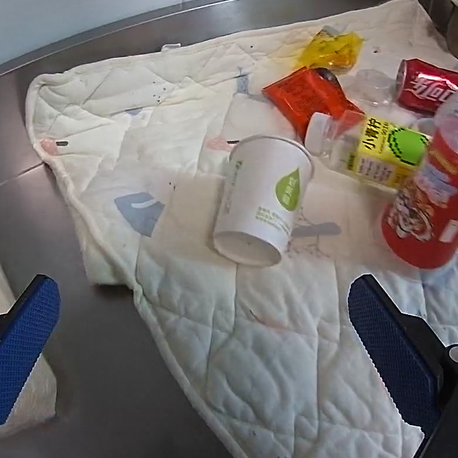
<question>If the arm must approach the white paper cup from the side without crossing over the red snack canister in the image, should it come from the right or left?</question>
<answer>Left</answer>
<question>Does the red snack canister fail to be farther from the lens than the orange wrapper at [305, 97]?</question>
<answer>Yes</answer>
<question>With one ping from a sonar on the camera, would it pick up the echo off the white paper cup before the one off the yellow wrapper at [331, 50]?</question>
<answer>Yes</answer>
<question>Suppose a robot must pull the yellow wrapper at [331, 50], not push it, so it ends up further off-centre in the image. Which side of the yellow wrapper at [331, 50] should the gripper hold, left or right?</question>
<answer>Right</answer>
<question>If the camera photo were rotated 360 degrees, which side of the white paper cup would the yellow-labelled bottle at [378, 150] appear on: right or left?</question>
<answer>Right</answer>
<question>Is less or more of the red snack canister found on the photo's right half than on its left half?</question>
<answer>More</answer>
